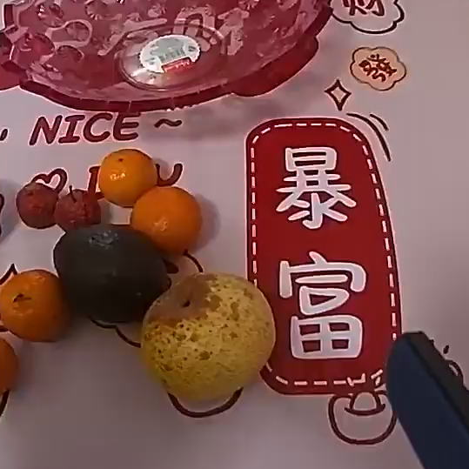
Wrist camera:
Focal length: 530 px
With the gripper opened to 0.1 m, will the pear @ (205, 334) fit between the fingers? Yes.
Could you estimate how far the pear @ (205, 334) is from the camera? It's roughly 9.9 in from the lens.
